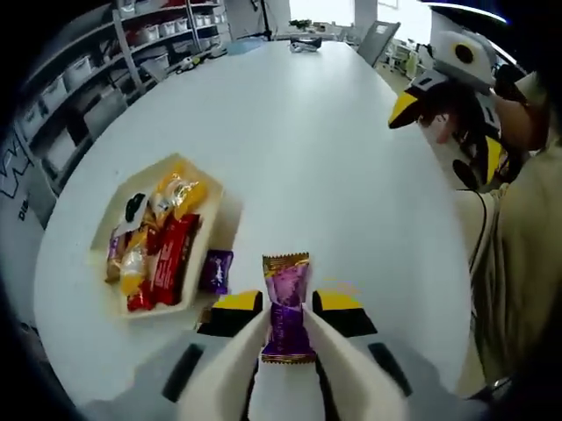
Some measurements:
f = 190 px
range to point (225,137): 0.263 m
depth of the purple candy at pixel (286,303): 0.122 m
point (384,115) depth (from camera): 0.276 m
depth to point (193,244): 0.164 m
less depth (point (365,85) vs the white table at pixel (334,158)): the white table at pixel (334,158)
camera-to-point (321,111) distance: 0.283 m
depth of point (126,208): 0.169 m
